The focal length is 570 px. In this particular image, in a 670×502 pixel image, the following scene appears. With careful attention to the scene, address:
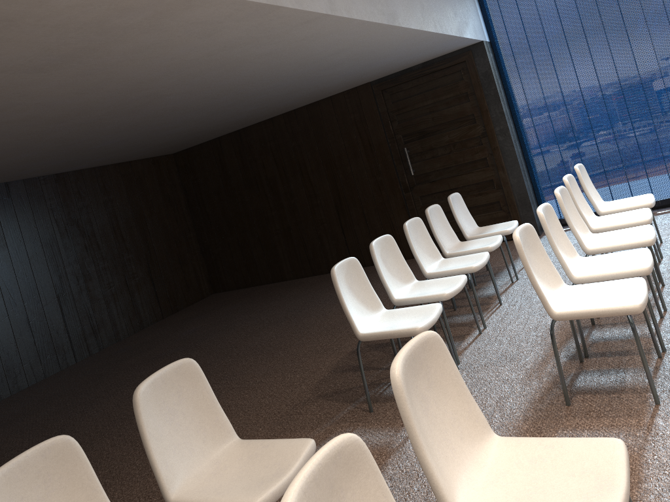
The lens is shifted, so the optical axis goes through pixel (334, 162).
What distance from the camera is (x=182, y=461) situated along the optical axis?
91.4 inches

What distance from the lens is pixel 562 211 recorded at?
403 centimetres

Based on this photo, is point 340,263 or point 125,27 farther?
point 340,263

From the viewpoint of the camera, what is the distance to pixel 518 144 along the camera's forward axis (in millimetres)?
7121

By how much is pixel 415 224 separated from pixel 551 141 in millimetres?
2911

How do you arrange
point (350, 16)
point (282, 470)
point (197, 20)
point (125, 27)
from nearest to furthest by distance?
point (282, 470), point (125, 27), point (197, 20), point (350, 16)

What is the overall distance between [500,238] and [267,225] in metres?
4.50

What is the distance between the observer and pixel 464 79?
7.11m

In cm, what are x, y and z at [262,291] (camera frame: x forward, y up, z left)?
(854, -193, 108)

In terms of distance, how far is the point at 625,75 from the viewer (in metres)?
6.43

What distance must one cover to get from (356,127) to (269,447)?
5795mm

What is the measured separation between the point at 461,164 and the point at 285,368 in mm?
3651

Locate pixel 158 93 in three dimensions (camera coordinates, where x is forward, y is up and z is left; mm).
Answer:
(4592, 551, 1412)

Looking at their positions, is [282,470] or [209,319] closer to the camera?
[282,470]

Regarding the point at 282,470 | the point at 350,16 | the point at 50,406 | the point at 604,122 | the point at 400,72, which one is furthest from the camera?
the point at 400,72

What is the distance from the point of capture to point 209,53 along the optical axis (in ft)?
12.4

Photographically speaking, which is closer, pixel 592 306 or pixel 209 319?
pixel 592 306

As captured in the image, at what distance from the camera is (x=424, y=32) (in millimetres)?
5273

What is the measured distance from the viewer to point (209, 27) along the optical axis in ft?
10.6

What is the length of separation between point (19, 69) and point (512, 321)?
3.70m

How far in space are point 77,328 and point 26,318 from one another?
2.29 feet

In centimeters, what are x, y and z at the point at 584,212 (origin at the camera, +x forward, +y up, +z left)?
(478, -41, -208)

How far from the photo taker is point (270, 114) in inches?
319
